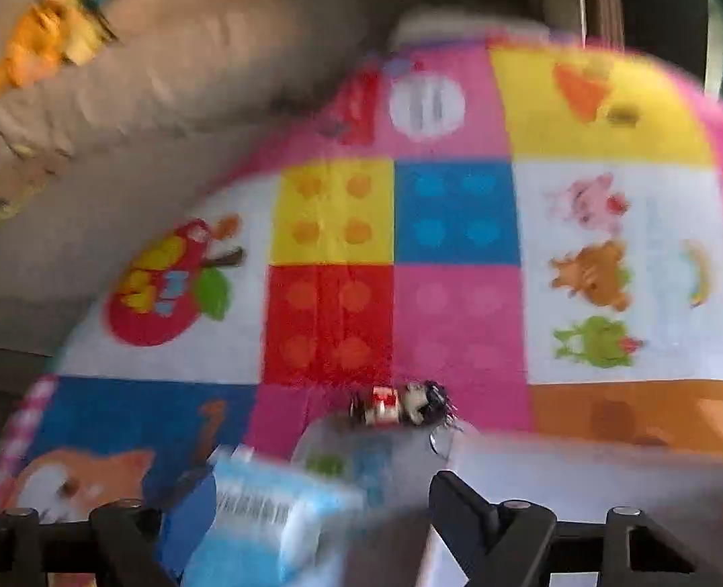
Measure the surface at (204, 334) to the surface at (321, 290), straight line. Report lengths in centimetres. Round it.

10

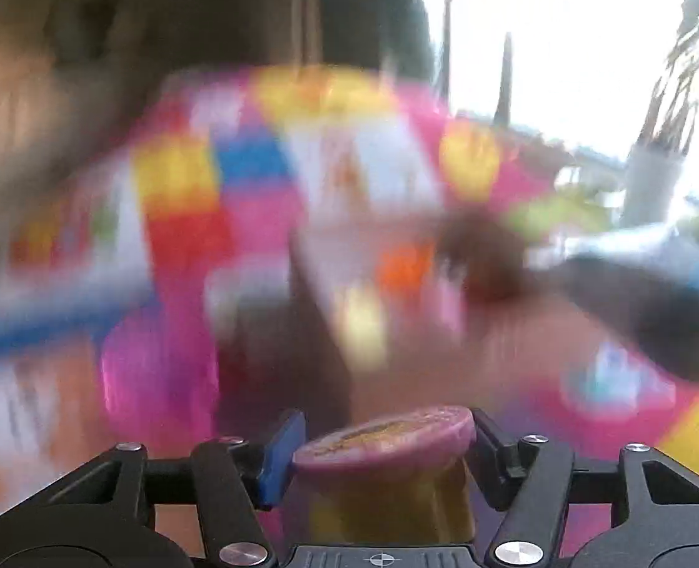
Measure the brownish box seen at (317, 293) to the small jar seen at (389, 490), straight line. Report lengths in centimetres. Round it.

20

